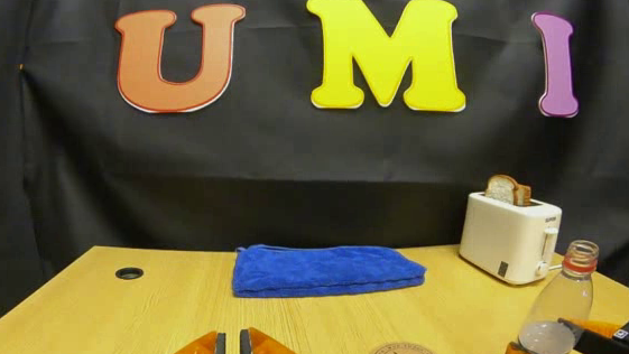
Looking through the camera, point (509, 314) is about 46 centimetres away.
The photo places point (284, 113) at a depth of 71 centimetres.
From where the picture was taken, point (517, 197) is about 60 centimetres away.
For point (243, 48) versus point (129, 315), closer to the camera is point (129, 315).
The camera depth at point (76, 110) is 66 centimetres.
